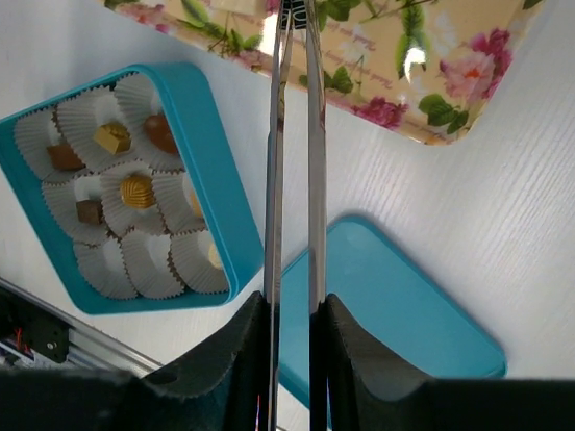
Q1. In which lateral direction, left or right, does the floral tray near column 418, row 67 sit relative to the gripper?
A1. right

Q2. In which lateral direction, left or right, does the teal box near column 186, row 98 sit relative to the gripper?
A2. left

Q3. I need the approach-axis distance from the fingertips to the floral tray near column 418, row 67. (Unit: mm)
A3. 170

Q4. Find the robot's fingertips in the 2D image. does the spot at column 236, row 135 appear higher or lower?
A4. higher

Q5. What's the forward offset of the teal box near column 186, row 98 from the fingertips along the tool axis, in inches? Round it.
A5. 7

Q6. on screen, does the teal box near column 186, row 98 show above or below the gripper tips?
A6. above

